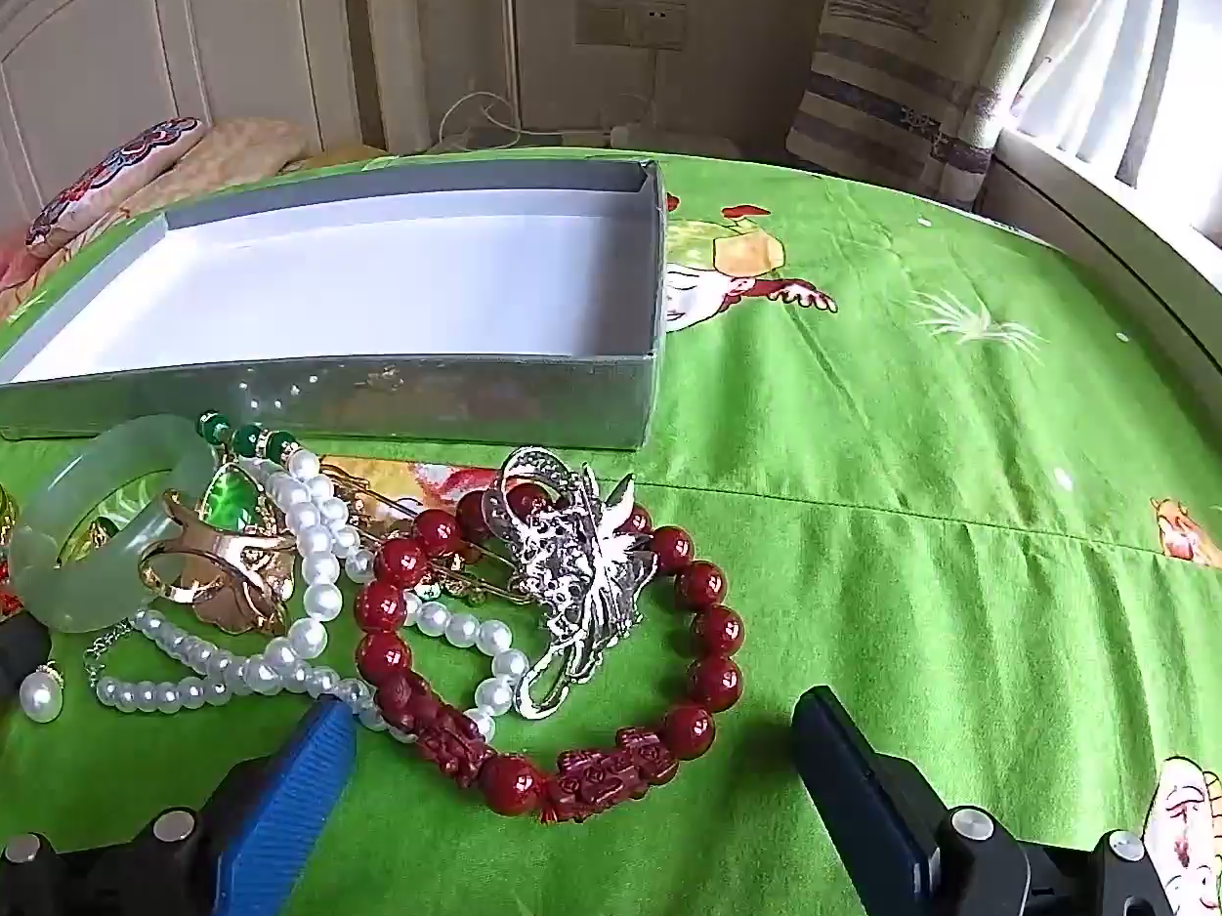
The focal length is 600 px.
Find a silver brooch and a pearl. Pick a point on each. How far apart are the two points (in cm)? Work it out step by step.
Silver brooch: pixel (584, 570), depth ≈ 13.0 cm
Pearl: pixel (492, 641), depth ≈ 12.6 cm
Difference in the image plane ≈ 2.4 cm
Depth difference = 13.0 − 12.6 = 0.4 cm
Distance = √(difference in the image plane² + depth difference²) = √(2.4² + 0.4²) = 2.4 cm
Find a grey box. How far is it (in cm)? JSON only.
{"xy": [227, 302], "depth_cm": 22.9}
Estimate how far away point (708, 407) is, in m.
0.18
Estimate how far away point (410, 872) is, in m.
0.10
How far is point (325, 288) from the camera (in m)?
0.23
